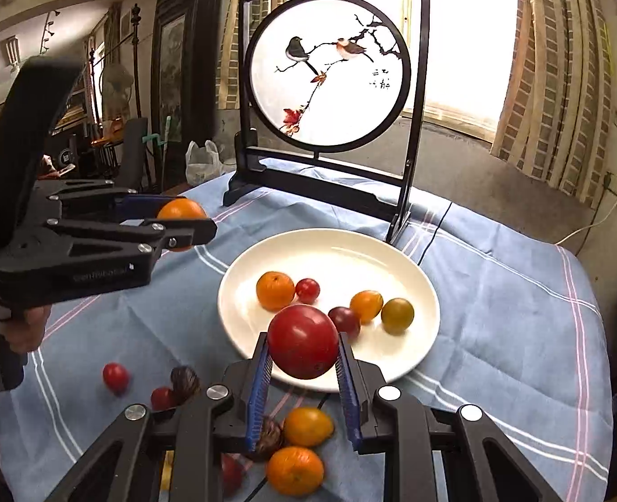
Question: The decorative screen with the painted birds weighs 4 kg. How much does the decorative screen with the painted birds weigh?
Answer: The decorative screen weighs 4 kg.

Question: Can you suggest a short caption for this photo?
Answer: Two grippers sort colourful fruit at a draped table.

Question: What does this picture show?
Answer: A black gripper holds a round red fruit near a white plate of small fruits on a cloth-covered table, with a second gripper at the left and a round bird-painted screen behind.

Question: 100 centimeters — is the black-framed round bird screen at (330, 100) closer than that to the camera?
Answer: yes

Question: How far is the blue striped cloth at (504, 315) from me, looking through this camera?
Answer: 31.5 centimeters, roughly.

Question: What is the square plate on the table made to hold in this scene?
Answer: The plate is round, and it holds small fruits.

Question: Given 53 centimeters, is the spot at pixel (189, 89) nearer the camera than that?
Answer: no

